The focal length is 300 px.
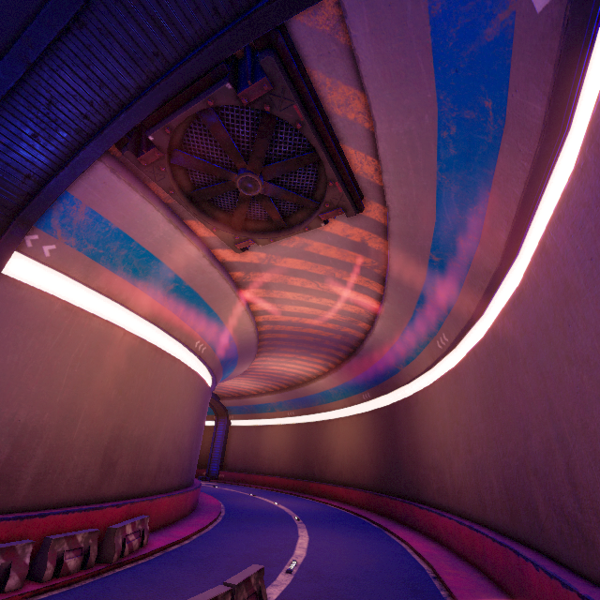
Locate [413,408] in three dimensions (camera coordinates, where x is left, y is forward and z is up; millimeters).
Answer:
(-7659, 20172, -7281)

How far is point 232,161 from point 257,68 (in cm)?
281

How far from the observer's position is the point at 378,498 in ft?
74.4

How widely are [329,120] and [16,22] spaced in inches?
304

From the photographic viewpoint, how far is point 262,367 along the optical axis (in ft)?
107

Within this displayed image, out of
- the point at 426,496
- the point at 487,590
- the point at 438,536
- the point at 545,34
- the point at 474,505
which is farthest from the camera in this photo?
the point at 426,496

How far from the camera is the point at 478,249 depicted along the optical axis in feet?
30.3

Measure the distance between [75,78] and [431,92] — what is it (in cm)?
865

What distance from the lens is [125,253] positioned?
11859mm

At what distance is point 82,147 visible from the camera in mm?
8586

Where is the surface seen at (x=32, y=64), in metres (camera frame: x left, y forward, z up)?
(6.25, 7.01, 5.51)

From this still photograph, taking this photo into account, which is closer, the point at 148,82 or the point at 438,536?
the point at 148,82

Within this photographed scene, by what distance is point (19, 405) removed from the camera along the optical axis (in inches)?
358

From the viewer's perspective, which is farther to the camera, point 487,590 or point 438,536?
point 438,536

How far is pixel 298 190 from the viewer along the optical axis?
10.5m

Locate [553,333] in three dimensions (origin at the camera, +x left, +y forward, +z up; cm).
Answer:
(-553, 654, -73)

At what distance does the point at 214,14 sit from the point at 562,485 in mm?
12962

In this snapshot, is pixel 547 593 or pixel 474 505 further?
pixel 474 505

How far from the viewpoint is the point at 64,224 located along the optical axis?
10125mm

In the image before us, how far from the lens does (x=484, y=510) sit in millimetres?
11703

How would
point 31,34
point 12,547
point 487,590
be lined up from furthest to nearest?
point 487,590, point 12,547, point 31,34

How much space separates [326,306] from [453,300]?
27.0ft

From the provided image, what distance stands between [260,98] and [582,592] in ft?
39.6
